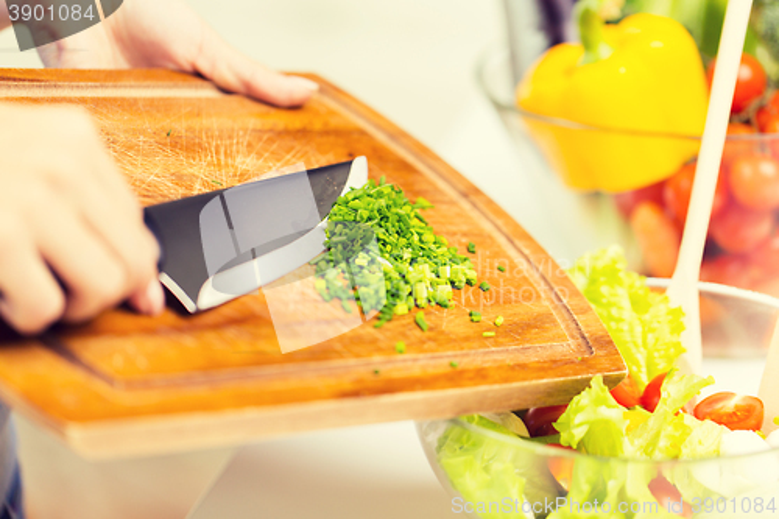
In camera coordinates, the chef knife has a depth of 58.3 centimeters.
